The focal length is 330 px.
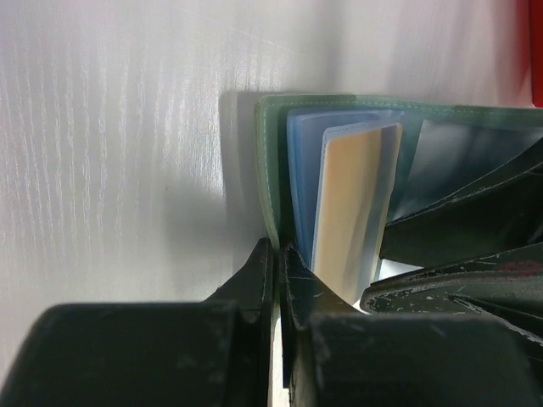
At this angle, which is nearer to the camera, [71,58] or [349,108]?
[71,58]

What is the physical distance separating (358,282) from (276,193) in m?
0.065

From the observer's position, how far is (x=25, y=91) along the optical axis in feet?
0.309

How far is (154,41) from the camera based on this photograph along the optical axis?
105 mm

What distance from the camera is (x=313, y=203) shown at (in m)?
0.128

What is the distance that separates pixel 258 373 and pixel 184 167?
0.269ft

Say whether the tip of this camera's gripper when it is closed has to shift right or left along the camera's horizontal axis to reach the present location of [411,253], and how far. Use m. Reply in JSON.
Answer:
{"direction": "right", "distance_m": 0.065}

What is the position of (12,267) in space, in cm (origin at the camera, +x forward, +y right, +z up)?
(10.7, -8.6, -2.1)

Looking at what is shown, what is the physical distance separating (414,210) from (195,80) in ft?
0.429

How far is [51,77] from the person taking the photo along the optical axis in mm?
96

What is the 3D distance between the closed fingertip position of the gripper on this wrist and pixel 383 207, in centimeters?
5.4

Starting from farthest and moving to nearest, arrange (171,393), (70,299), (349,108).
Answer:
(349,108) > (70,299) > (171,393)

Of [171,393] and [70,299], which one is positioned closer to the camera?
[171,393]

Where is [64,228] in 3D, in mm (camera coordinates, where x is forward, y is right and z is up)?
(110, -71, -8)

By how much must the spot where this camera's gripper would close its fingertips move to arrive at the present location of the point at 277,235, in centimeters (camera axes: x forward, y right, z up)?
(-1.3, 0.0, 0.6)

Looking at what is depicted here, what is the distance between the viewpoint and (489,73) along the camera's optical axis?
18.8cm

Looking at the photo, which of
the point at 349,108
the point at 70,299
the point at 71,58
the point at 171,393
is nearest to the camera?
the point at 171,393

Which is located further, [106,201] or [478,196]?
[478,196]

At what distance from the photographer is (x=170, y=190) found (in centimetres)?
12.3

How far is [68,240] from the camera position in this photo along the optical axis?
0.367ft

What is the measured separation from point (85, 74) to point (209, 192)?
5.6 cm

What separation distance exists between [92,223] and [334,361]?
0.355ft

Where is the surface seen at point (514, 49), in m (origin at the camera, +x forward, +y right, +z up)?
(0.191, 0.139, 0.090)

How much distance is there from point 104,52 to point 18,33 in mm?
21

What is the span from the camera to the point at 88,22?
9.6 centimetres

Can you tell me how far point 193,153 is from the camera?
12.3 cm

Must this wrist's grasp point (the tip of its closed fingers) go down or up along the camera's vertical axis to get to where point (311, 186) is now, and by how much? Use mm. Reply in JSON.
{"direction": "up", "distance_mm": 26}
